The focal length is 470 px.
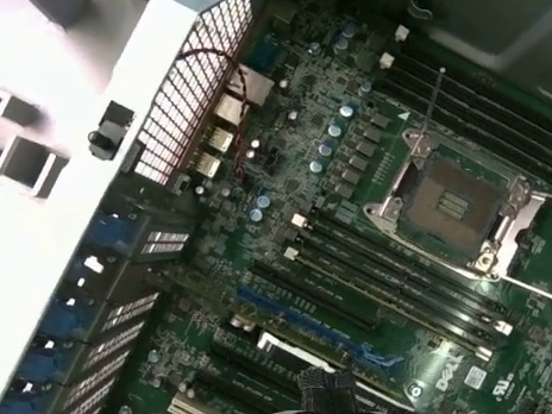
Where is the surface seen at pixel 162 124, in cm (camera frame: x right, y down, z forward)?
(-5.3, -3.8, 22.7)

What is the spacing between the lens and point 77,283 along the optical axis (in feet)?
0.658

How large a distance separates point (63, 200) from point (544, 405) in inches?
12.35

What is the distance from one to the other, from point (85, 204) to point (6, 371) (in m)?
0.062

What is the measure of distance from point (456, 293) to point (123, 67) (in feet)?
0.786

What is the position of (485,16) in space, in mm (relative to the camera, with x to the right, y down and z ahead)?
(121, -110, 271)

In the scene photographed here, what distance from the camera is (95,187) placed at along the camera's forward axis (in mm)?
162

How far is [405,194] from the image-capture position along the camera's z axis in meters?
0.303

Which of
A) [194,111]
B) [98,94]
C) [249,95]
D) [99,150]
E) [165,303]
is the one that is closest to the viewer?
[99,150]

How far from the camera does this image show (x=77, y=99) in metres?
0.333

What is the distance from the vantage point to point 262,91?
0.284 metres

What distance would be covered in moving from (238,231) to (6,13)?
0.219 m

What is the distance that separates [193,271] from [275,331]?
0.074 metres

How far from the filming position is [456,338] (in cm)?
28.8

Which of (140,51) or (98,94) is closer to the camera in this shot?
(140,51)

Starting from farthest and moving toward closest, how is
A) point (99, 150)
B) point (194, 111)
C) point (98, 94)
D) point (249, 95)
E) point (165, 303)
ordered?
point (98, 94)
point (165, 303)
point (249, 95)
point (194, 111)
point (99, 150)

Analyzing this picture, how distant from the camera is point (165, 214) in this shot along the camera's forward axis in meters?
0.239

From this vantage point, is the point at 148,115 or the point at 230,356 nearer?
the point at 148,115

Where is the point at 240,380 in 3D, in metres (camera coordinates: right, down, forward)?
(-0.023, 0.113, 0.299)

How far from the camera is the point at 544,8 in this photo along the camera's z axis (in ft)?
0.779

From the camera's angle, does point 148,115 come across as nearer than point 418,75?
Yes

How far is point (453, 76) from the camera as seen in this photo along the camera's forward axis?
308 millimetres
